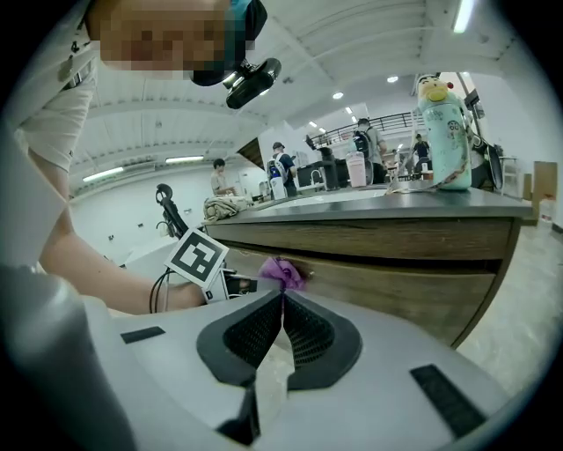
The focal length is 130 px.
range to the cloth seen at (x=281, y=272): 23.4 centimetres.
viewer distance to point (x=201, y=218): 478.8 centimetres.
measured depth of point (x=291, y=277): 23.8 centimetres.
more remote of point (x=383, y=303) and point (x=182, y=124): Point (x=182, y=124).
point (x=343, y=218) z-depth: 16.3 centimetres.
